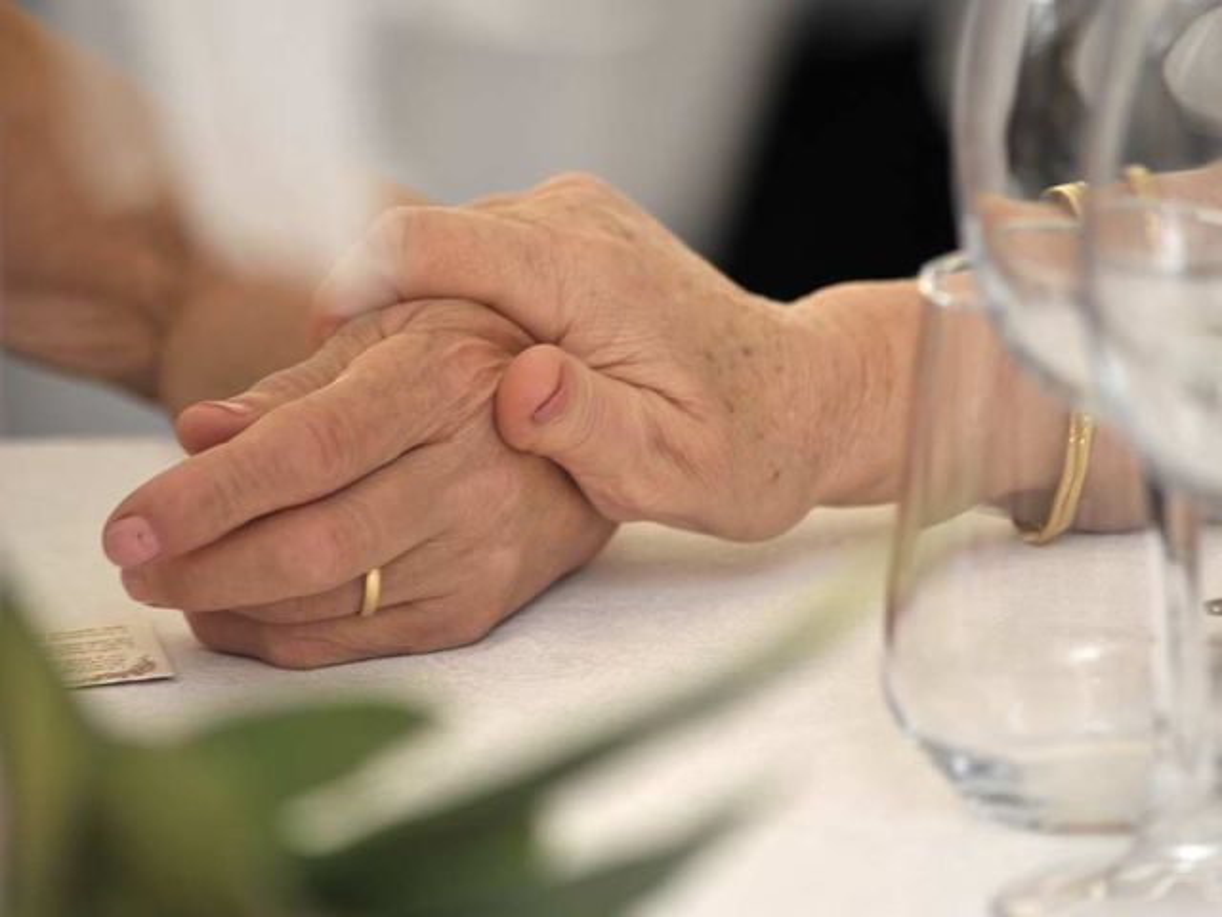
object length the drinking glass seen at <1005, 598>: 106 mm
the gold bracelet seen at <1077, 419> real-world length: 73 mm
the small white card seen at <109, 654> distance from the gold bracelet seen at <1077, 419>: 226 mm
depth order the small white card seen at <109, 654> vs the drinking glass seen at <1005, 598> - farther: The small white card
